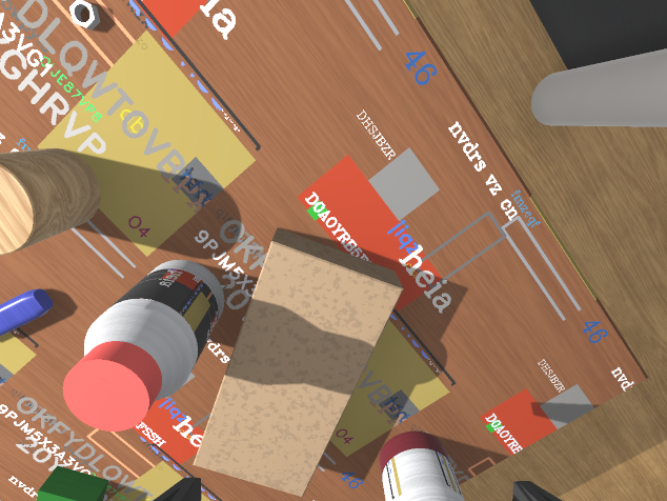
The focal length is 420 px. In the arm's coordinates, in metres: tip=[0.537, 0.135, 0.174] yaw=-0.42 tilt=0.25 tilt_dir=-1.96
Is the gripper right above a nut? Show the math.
Nut: pixel (77, 14)
Where the gripper would land: (343, 356)
Gap right in the image: about -0.117 m
Gap up in the image: about 0.155 m
Image right, in the arm's axes = (cos(yaw), sin(yaw)) = (cos(-0.42), sin(-0.42)) = (0.913, -0.408)
Image up, in the arm's axes = (-sin(yaw), cos(yaw)) = (0.408, 0.913)
Move = gap right * image right + gap up * image up = -0.117 * (0.913, -0.408) + 0.155 * (0.408, 0.913) = (-0.044, 0.189) m
New position = tip + move = (0.537, 0.135) + (-0.044, 0.189) = (0.493, 0.324) m
Length of the move = sqrt((-0.044)^2 + 0.189^2) = 0.194 m
Lined up (within 0.02 m)? 0.194 >= 0.02, so no
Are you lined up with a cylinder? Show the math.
Cylinder: pixel (16, 198)
Where the gripper would land: (343, 356)
Gap right in the image: about -0.127 m
Gap up in the image: about 0.084 m
Image right, in the arm's axes = (cos(yaw), sin(yaw)) = (cos(-0.42), sin(-0.42)) = (0.913, -0.408)
Image up, in the arm's axes = (-sin(yaw), cos(yaw)) = (0.408, 0.913)
Move = gap right * image right + gap up * image up = -0.127 * (0.913, -0.408) + 0.084 * (0.408, 0.913) = (-0.082, 0.129) m
New position = tip + move = (0.537, 0.135) + (-0.082, 0.129) = (0.455, 0.264) m
Length of the move = sqrt((-0.082)^2 + 0.129^2) = 0.153 m
Lined up (within 0.02 m)? 0.153 >= 0.02, so no
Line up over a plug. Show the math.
Plug: pixel (8, 316)
Where the gripper would land: (343, 356)
Gap right in the image: about -0.178 m
Gap up in the image: about 0.015 m
Image right, in the arm's axes = (cos(yaw), sin(yaw)) = (cos(-0.42), sin(-0.42)) = (0.913, -0.408)
Image up, in the arm's axes = (-sin(yaw), cos(yaw)) = (0.408, 0.913)
Move = gap right * image right + gap up * image up = -0.178 * (0.913, -0.408) + 0.015 * (0.408, 0.913) = (-0.156, 0.086) m
New position = tip + move = (0.537, 0.135) + (-0.156, 0.086) = (0.381, 0.221) m
Length of the move = sqrt((-0.156)^2 + 0.086^2) = 0.178 m
Lined up before the move (within 0.02 m)? 0.178 >= 0.02, so no
